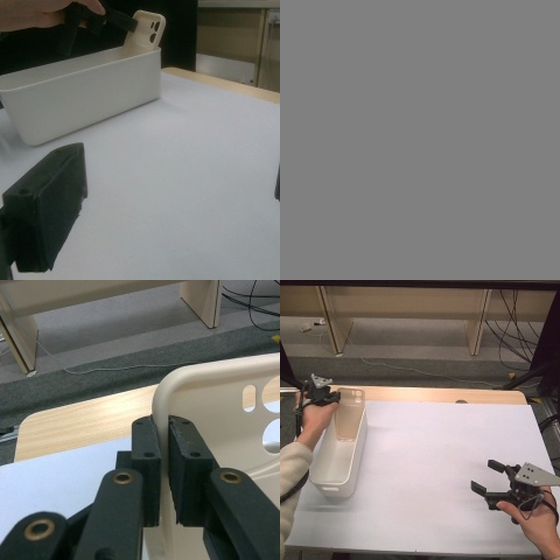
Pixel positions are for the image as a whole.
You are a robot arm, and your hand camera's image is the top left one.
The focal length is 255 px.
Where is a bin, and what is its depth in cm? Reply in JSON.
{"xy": [86, 99], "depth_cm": 40.2}
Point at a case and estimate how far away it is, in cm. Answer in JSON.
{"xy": [147, 27], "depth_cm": 48.2}
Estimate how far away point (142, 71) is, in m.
0.449
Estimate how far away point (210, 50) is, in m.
1.957
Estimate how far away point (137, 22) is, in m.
0.485
